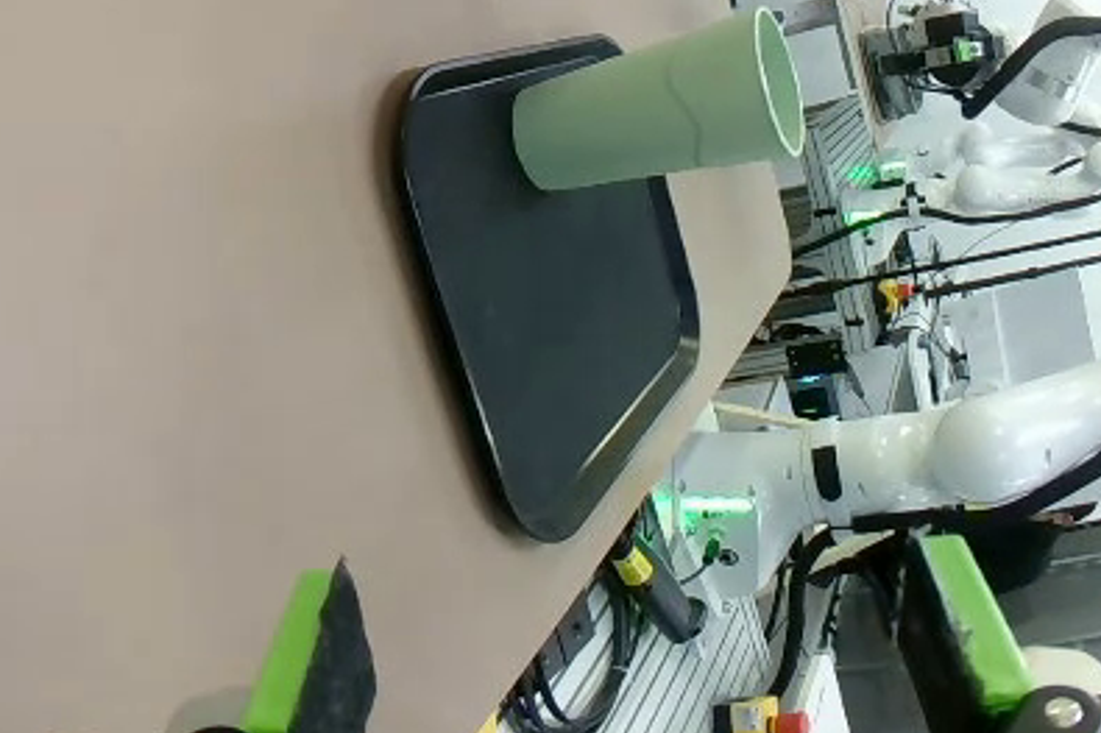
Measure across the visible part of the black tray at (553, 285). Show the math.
Actual size ≈ 26.4 cm
Opposite edges: (487, 57), (622, 470)
Apparent size = sqrt((622 - 487)^2 + (470 - 57)^2) = 435 px
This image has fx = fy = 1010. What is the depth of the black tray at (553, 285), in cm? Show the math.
Distance = focal length * actual size / apparent size = 1010 * 26.4 / 435 = 61.3 cm
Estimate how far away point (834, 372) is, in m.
2.780
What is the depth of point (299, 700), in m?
0.103
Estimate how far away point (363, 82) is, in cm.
46.8
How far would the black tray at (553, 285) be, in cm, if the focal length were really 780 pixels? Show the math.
Distance = focal length * actual size / apparent size = 780 * 26.4 / 435 = 47.3 cm
